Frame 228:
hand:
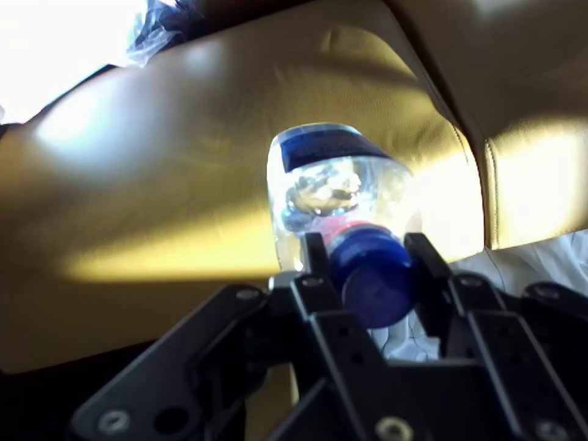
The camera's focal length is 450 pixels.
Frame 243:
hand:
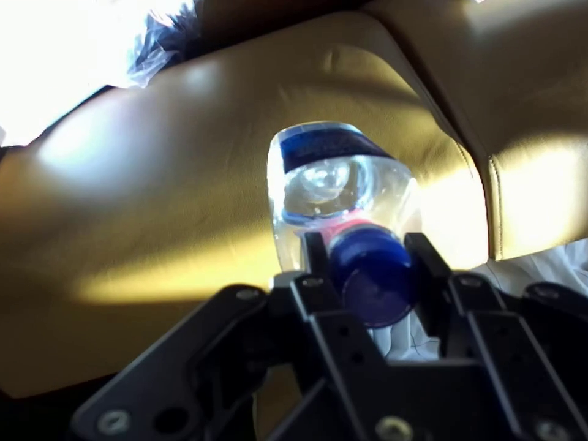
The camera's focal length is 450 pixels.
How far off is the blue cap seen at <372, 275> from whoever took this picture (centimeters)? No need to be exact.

15 centimetres

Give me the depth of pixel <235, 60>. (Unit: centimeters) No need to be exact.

63 centimetres

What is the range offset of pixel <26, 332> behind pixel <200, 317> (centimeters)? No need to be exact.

38 centimetres

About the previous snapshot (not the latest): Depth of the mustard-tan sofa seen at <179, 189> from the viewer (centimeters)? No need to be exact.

47 centimetres

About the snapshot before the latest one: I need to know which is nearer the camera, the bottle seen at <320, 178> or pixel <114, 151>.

the bottle seen at <320, 178>

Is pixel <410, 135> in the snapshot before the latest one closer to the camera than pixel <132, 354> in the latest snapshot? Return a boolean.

true

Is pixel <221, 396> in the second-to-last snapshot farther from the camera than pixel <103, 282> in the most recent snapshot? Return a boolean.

false

